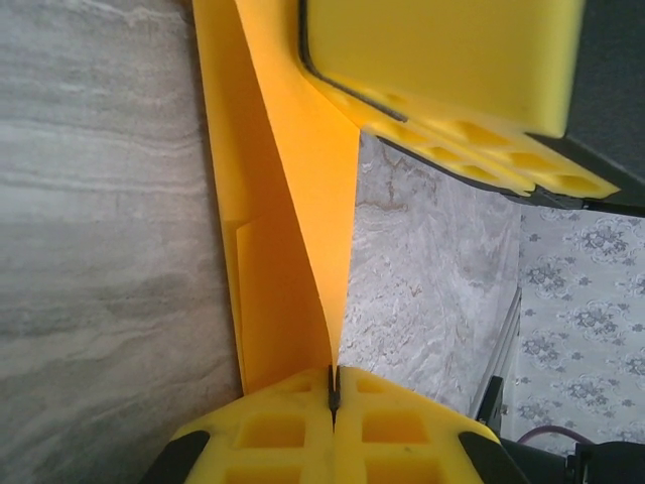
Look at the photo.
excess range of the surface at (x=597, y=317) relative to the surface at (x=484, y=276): 218 mm
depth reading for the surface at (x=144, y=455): 64 mm
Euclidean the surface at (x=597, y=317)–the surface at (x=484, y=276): 335 mm
